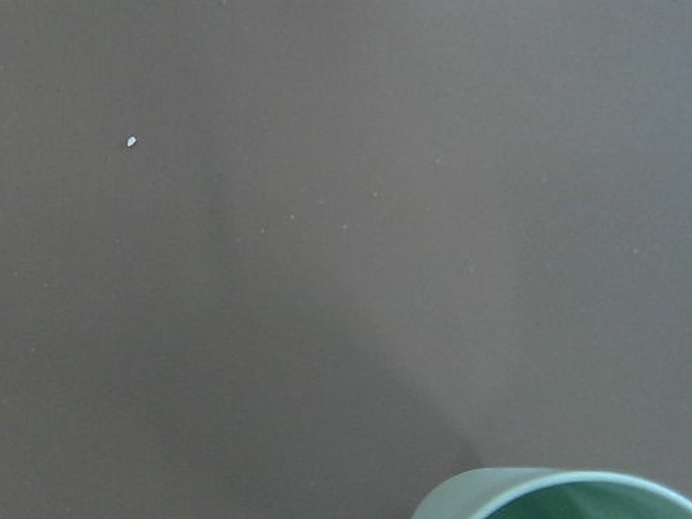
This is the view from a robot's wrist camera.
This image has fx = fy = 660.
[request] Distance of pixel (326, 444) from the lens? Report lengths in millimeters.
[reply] Roughly 226mm from the viewpoint.
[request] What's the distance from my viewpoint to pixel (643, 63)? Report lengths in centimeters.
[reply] I'd say 25.6cm.
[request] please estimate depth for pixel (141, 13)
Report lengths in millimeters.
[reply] It's 243mm away.
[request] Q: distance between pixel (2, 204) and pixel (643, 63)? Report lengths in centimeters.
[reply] Somewhere around 24.3cm.
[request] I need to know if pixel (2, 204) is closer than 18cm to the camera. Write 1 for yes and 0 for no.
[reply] 0
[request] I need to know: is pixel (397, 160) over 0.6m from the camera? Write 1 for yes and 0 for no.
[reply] 0
